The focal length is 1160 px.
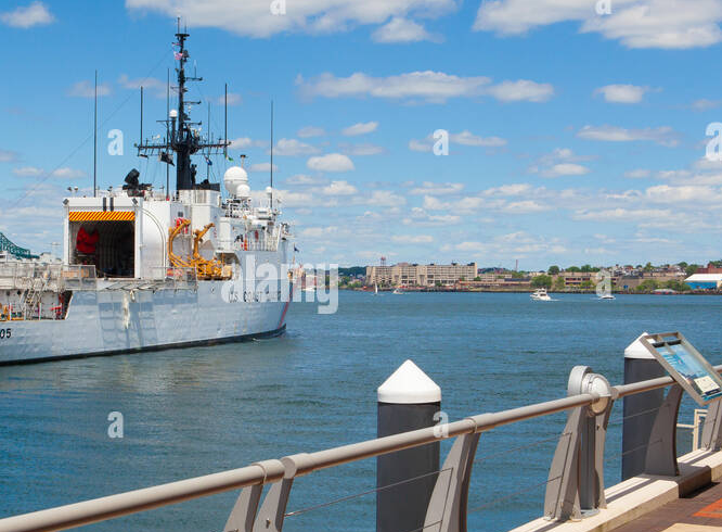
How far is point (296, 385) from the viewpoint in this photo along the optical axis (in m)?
45.0

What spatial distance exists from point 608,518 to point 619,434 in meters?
22.2

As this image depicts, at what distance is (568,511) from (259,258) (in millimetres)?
67059

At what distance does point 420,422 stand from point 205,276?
201 feet

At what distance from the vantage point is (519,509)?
63.8 ft

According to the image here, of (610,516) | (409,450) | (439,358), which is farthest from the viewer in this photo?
(439,358)

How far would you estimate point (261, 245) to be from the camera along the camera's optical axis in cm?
7694

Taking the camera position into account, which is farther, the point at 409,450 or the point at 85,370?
the point at 85,370

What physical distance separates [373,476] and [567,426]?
13.7 metres

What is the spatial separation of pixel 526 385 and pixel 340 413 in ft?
36.7

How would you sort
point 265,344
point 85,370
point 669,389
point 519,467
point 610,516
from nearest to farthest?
point 610,516 < point 669,389 < point 519,467 < point 85,370 < point 265,344

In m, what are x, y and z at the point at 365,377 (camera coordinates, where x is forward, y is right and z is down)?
(49.78, 0.20, 4.77)

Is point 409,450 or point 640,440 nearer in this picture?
point 409,450

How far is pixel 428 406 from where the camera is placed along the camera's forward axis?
772 centimetres

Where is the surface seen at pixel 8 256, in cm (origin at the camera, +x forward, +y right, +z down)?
(5845, -1802, -49)

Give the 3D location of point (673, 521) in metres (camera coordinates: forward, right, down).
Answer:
(9.82, 2.61, 2.14)

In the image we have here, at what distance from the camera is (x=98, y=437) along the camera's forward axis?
29174mm

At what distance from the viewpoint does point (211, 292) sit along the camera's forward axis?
67708mm

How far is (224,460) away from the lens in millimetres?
25036

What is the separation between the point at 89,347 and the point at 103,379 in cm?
1138

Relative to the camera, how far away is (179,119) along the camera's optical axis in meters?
74.7

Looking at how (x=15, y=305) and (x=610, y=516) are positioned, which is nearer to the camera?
(x=610, y=516)

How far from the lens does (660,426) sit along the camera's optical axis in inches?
434
